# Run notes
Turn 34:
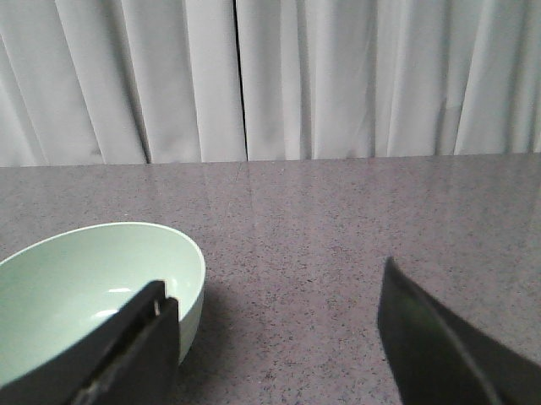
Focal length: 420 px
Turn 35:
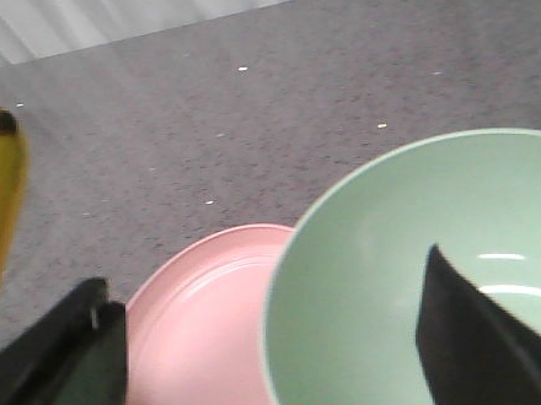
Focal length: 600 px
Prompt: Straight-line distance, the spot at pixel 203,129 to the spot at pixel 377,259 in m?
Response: 0.344 metres

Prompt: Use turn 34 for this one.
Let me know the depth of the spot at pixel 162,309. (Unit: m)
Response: 0.102 metres

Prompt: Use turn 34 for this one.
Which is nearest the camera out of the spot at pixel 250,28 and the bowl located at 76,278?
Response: the bowl located at 76,278

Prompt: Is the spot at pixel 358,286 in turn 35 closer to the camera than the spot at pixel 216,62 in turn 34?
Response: yes

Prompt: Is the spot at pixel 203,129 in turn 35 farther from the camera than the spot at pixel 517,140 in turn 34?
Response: no

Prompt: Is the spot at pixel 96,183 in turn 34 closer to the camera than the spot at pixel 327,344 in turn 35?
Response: no

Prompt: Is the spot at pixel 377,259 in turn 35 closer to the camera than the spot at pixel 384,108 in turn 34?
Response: yes

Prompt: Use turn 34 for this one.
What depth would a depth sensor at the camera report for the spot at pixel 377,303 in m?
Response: 0.445 metres

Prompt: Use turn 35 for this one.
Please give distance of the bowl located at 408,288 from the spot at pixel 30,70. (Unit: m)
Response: 0.915 metres

